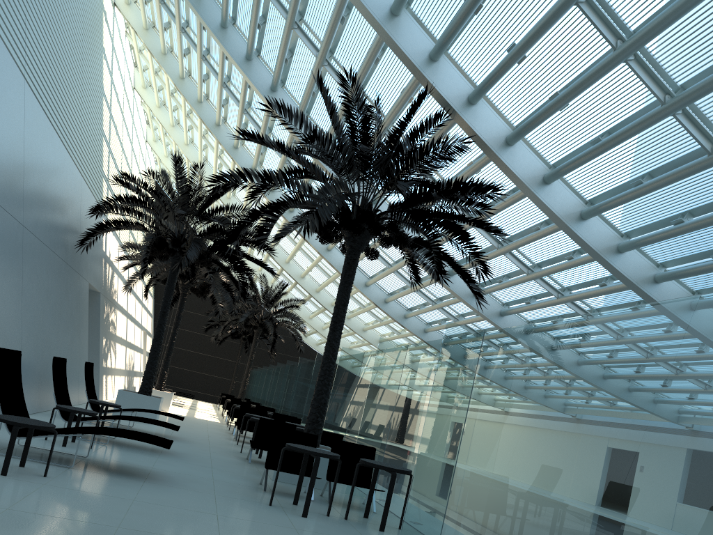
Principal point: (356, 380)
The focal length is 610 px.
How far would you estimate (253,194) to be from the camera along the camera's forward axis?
1126cm

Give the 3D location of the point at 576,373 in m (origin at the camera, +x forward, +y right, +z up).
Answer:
(5.41, 1.96, 0.06)

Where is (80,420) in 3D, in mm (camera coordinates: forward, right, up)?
(8867, -4032, -582)

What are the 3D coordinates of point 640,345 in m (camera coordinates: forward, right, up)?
(4.68, 2.19, 0.27)

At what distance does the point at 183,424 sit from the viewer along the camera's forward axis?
16729 millimetres

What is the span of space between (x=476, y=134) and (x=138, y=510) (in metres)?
7.46

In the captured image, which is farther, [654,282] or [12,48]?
[654,282]

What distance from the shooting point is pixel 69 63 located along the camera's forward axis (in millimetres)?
13912

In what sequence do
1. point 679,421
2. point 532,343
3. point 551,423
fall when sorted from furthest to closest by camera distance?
point 532,343
point 551,423
point 679,421

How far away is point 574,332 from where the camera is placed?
18.3 feet

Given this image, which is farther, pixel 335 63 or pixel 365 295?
pixel 365 295

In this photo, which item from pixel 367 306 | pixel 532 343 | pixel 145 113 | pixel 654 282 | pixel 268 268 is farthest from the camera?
pixel 145 113

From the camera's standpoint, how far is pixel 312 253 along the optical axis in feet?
83.0

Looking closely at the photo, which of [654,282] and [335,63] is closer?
[654,282]

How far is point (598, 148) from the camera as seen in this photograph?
931cm

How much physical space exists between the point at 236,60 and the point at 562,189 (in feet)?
30.9

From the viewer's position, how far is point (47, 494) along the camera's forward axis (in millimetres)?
5394

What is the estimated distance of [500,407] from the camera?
6.61 meters

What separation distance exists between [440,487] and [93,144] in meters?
15.1

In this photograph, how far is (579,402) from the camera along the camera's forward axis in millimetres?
5258

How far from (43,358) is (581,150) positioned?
1062 centimetres

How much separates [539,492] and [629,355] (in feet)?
4.92

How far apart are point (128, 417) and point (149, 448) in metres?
0.63
